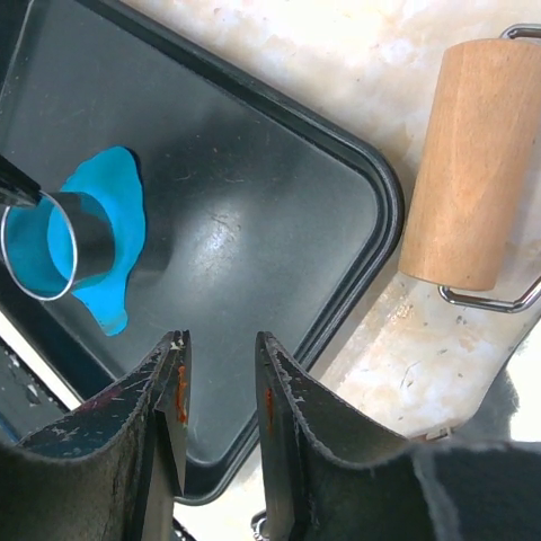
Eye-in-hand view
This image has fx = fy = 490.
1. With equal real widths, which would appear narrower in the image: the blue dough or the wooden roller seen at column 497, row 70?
the blue dough
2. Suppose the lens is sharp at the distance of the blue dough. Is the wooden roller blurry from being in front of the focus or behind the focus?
in front of the focus
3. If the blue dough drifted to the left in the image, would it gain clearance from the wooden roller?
yes
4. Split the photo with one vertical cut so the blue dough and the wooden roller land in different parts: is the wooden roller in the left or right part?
right
